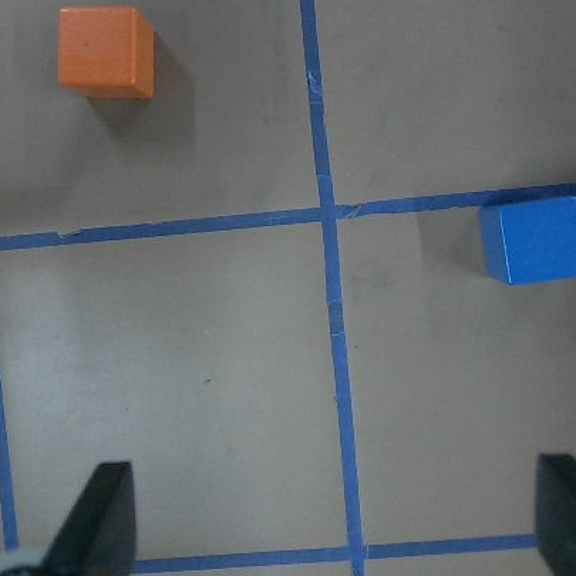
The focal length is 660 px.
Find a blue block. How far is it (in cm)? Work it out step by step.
Position in the image: (532, 238)
Edges: (529, 202), (539, 280)
Span in the image = sqrt((539 - 529)**2 + (280 - 202)**2) = 79 px
Physical span ~ 4.8 cm
Distance = focal length * physical span / span in the image = 660 * 4.8 / 79 = 40.1 cm
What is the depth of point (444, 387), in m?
0.46
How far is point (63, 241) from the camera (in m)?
0.47
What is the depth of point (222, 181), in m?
0.46
